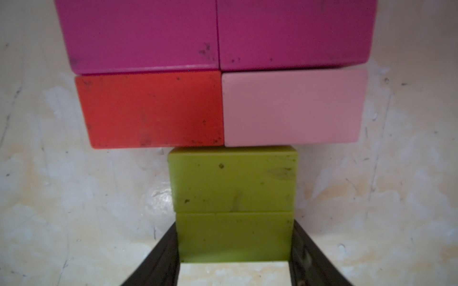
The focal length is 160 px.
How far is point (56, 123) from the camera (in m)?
0.085
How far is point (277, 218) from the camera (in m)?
0.082
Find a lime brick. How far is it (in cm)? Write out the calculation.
Position in the image: (221, 179)
Edge pixels: (170, 180), (295, 178)
Size in the image = √((295 - 170)² + (180 - 178)²) = 125 px
True size ≈ 6.0 cm
Distance from the camera = focal length · true size / size in the image = 160 · 6.0 / 125 = 7.7 cm
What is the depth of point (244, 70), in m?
0.068
